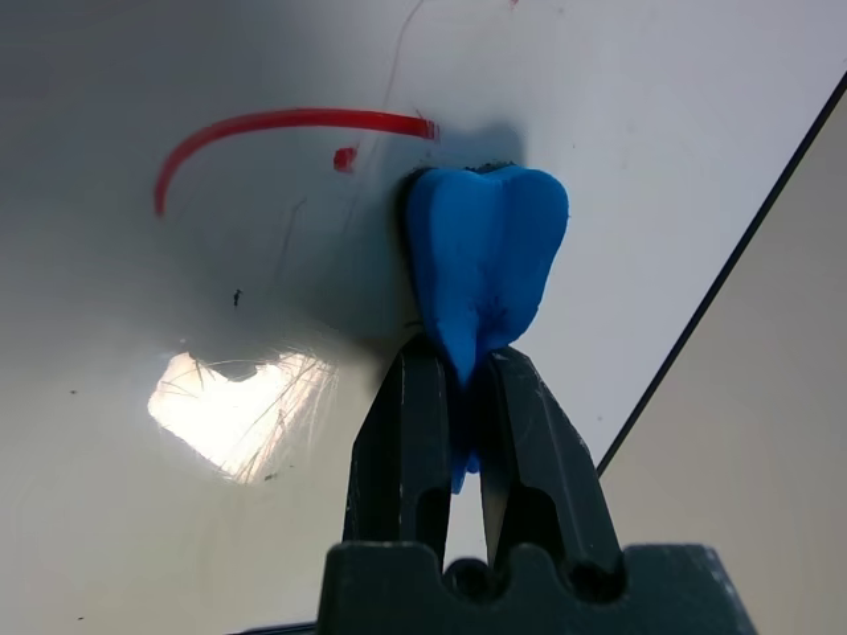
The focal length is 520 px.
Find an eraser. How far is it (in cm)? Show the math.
Pixel: (486, 258)
Opposite edges: (412, 280), (548, 273)
Apparent span = sqrt((548 - 412)**2 + (280 - 273)**2) = 136 px
Physical span ~ 3.0 cm
Depth = focal length * physical span / apparent span = 520 * 3.0 / 136 = 11.5 cm
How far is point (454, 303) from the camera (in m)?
0.11
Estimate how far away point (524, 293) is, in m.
0.12
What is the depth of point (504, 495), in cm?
8.4
